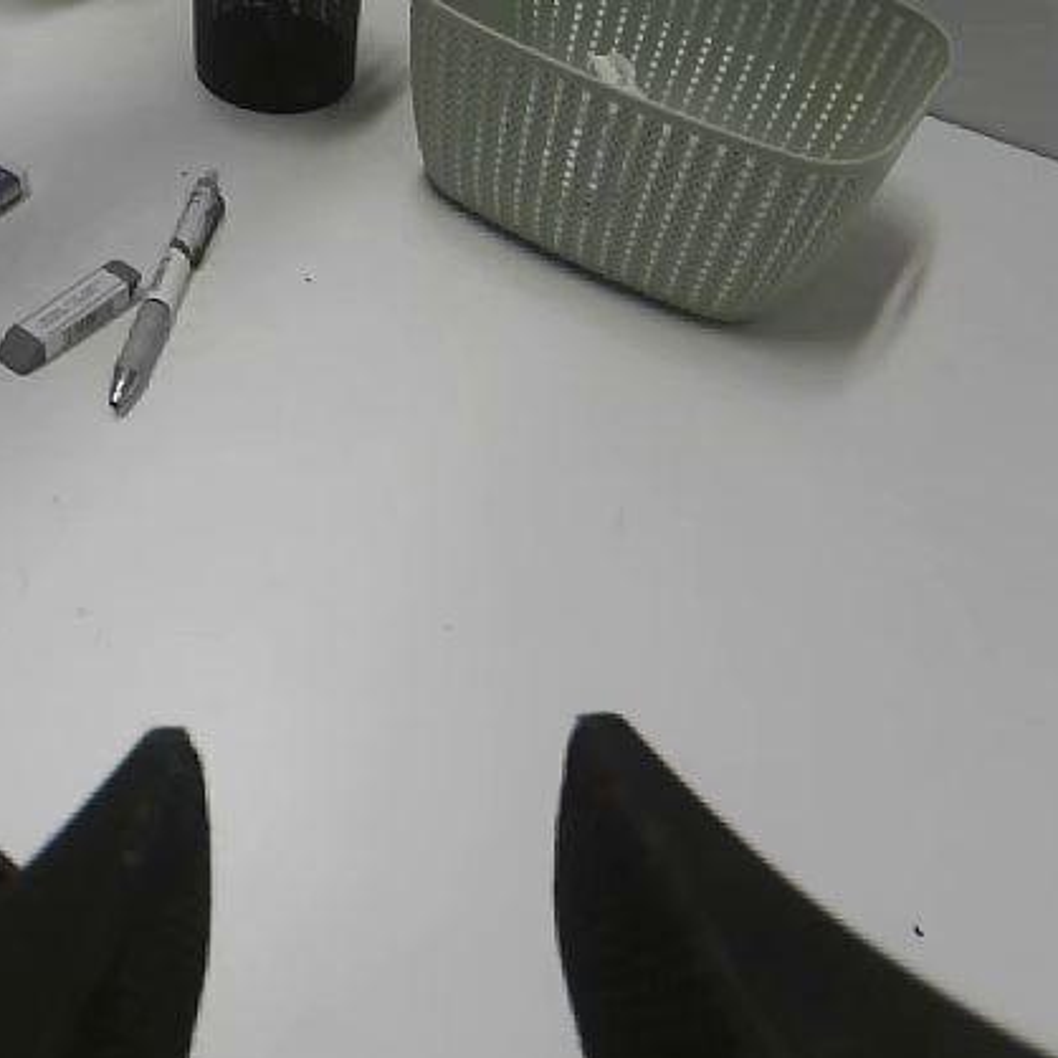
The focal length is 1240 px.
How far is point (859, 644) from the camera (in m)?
0.42
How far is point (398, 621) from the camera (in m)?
0.41
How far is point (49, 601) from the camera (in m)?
0.40
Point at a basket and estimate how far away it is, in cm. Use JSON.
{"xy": [687, 150], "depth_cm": 45.8}
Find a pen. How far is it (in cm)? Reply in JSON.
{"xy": [203, 213], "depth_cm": 52.3}
